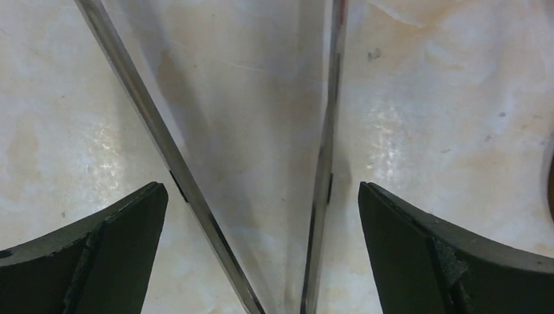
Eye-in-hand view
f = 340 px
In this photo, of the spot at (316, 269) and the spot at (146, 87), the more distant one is the spot at (316, 269).
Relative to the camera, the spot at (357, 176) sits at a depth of sixteen centimetres.
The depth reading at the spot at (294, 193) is seventeen centimetres.
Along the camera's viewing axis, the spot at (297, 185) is sixteen centimetres out.
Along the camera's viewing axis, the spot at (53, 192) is sixteen centimetres out.
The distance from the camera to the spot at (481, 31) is fifteen centimetres.
